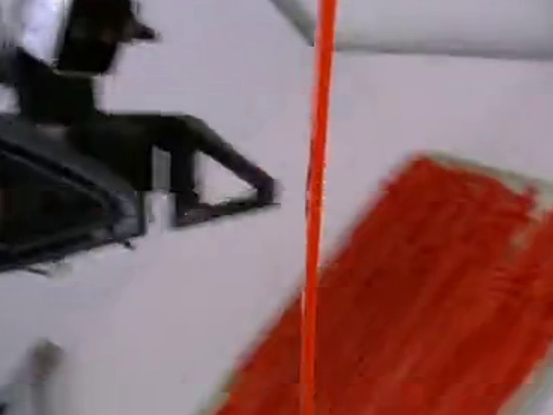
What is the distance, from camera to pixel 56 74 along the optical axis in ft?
1.043

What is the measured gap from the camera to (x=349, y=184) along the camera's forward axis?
68.9 centimetres

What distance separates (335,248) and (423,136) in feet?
0.533

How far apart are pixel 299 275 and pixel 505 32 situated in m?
0.335

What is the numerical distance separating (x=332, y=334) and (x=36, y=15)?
1.132 feet

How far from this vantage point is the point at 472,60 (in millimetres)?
677

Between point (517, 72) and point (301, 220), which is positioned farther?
point (301, 220)

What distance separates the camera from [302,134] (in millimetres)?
866

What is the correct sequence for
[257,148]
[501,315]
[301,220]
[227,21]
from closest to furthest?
[501,315] < [301,220] < [227,21] < [257,148]

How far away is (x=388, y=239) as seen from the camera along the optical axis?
1.794 ft

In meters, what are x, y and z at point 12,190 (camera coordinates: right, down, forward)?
(-0.110, -0.007, 0.252)

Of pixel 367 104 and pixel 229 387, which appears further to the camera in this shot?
pixel 367 104

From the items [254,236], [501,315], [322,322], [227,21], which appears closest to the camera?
[501,315]

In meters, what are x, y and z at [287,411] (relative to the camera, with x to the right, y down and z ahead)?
(0.010, 0.176, 0.499)

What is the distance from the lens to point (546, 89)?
1.802 ft

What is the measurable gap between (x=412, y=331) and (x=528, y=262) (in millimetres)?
101

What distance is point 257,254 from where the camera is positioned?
2.395ft

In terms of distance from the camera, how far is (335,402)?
46.1 cm

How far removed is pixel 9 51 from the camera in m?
0.324

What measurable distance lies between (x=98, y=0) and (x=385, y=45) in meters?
0.620

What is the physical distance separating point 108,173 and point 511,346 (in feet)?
0.932

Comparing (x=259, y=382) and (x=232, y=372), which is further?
(x=232, y=372)

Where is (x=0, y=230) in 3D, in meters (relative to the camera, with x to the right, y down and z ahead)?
(-0.115, 0.010, 0.251)
